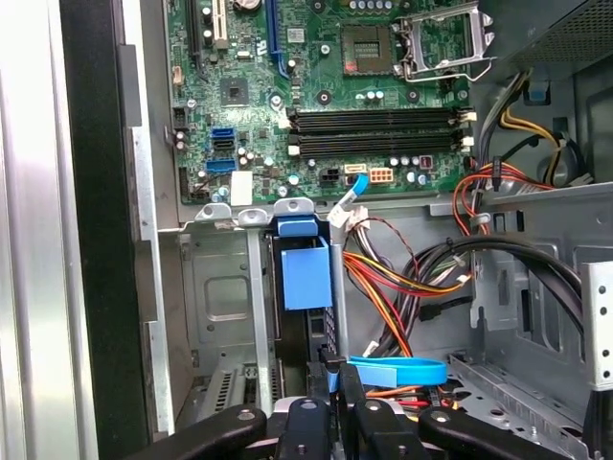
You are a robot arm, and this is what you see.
What's the depth to the disk at pixel (306, 278)?
(a) 0.093 m
(b) 0.168 m
(c) 0.051 m
(d) 0.303 m
(b)
Which is further into the scene, the surface at (397, 333) or the surface at (42, 310)?
(a) the surface at (42, 310)
(b) the surface at (397, 333)
(b)
Out of the surface at (74, 102) and the surface at (299, 58), which is closer in?
(a) the surface at (74, 102)
(b) the surface at (299, 58)
(a)
